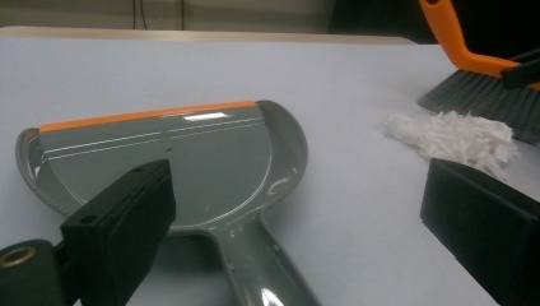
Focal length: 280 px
What distance separates the spot at (31, 43) from the camera in meters?
0.298 metres

How far into the scene is the spot at (446, 267), counting from the camera in meters?
0.181 metres

depth check: the spot at (97, 126) vs the spot at (49, 204), which is farther
The spot at (97, 126)

Tell which is farther away: the spot at (345, 18) or the spot at (77, 191).
The spot at (345, 18)

Tell me the distance between the camera and the spot at (470, 286). Measure in meters.
0.173 metres

I'd like to know the distance between the spot at (345, 18) and the spot at (31, 43). Measure in meters.
1.522 metres

